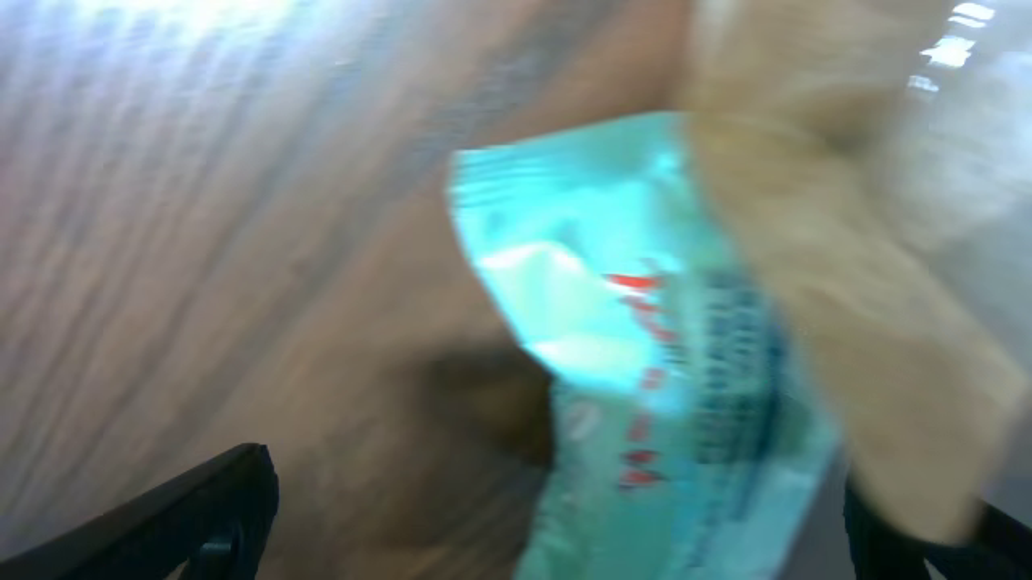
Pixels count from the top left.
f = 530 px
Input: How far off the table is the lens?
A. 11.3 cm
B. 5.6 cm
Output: A.
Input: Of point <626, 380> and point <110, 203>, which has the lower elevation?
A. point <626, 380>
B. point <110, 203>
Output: B.
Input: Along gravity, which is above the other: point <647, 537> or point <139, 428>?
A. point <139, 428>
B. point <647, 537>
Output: B.
